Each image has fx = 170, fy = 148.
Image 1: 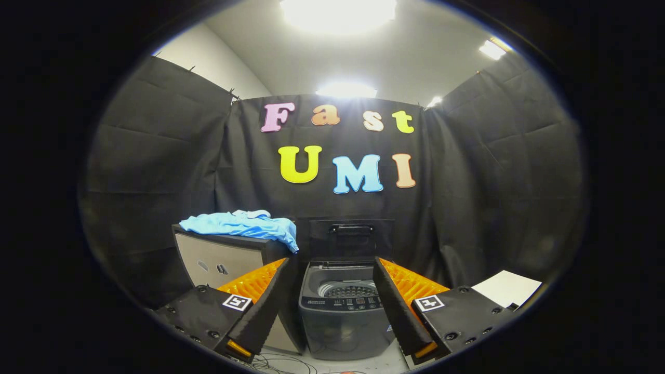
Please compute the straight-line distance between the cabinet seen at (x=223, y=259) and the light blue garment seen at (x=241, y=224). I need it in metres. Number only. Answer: 0.136
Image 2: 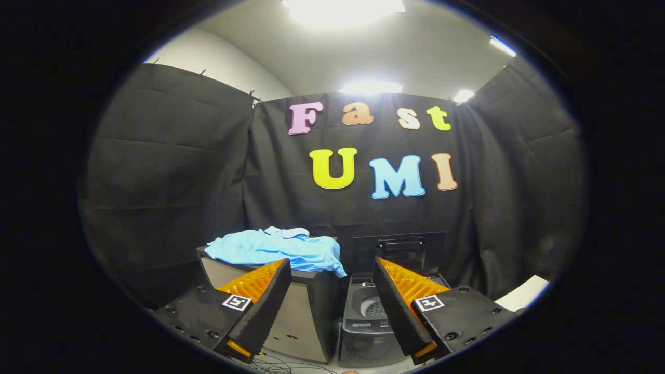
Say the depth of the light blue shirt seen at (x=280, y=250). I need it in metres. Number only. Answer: 0.382
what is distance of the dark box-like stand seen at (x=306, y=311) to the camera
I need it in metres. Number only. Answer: 0.311
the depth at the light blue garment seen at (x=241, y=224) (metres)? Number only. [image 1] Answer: 0.435
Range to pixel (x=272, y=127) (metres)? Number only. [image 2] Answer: 1.123
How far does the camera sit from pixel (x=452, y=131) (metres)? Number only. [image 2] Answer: 1.032
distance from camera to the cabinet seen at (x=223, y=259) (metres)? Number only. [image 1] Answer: 0.367
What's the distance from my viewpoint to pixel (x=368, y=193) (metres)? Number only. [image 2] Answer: 1.103
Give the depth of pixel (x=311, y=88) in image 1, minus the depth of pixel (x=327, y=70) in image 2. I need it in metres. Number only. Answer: 0.522
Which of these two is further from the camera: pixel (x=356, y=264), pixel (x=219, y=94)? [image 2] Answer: pixel (x=219, y=94)
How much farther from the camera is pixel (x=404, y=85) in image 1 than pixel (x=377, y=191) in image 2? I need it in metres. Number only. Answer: 1.015
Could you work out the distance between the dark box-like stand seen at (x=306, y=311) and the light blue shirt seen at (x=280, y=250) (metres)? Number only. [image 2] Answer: 0.193
